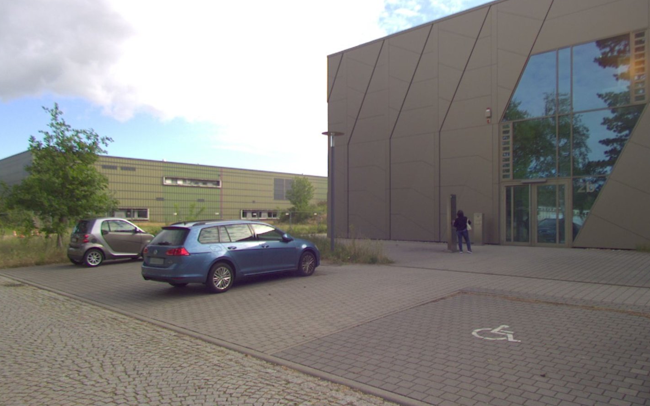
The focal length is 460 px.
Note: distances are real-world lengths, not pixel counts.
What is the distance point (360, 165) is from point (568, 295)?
16.0 meters

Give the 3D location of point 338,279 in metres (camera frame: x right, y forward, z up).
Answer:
(0.34, 10.93, -1.79)

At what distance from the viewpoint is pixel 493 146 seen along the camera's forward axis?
18664mm

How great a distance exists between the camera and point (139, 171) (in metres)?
72.7

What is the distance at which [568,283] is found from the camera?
9542 millimetres

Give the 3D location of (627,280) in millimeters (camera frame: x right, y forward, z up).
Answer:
(6547, 9607, -1625)

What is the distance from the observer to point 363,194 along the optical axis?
23424 millimetres

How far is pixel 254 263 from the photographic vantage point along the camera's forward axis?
1017cm

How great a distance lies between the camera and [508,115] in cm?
1852

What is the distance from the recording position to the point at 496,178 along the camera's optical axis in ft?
60.9

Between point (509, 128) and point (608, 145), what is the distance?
26279mm

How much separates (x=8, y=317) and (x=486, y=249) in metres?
15.0

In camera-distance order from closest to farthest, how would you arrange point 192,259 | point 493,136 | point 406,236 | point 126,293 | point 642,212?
point 192,259 < point 126,293 < point 642,212 < point 493,136 < point 406,236

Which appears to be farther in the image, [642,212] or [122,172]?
[122,172]

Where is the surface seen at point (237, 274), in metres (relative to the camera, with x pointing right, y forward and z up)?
(-1.86, 9.85, -1.50)

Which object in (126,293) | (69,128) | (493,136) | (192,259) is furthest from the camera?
(493,136)

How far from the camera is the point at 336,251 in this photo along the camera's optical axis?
599 inches

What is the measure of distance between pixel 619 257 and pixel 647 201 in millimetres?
3005

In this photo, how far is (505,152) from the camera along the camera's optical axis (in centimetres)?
1839

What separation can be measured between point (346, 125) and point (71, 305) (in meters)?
17.6

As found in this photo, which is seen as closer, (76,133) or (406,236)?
(76,133)

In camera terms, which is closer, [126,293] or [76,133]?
[126,293]

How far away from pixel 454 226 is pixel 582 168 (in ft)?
100.0
